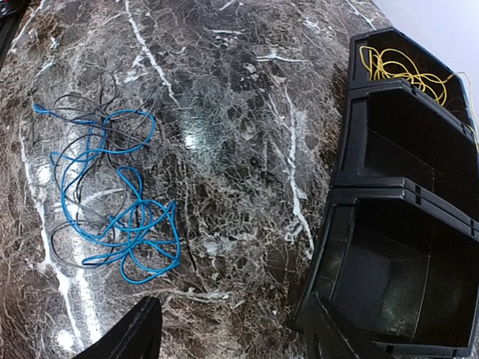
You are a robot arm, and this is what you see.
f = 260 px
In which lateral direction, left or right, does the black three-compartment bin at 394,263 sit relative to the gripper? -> Right.
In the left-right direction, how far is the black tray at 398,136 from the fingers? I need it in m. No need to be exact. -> 0.20 metres right.
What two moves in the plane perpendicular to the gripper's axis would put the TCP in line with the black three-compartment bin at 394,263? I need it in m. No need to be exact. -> 0.17 metres right, 0.09 metres down.
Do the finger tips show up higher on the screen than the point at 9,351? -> Yes.
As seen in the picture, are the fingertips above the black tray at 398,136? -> No.
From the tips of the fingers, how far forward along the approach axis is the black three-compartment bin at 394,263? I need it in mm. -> 101 millimetres.
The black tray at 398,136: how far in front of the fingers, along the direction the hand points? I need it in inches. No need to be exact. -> 8 inches.
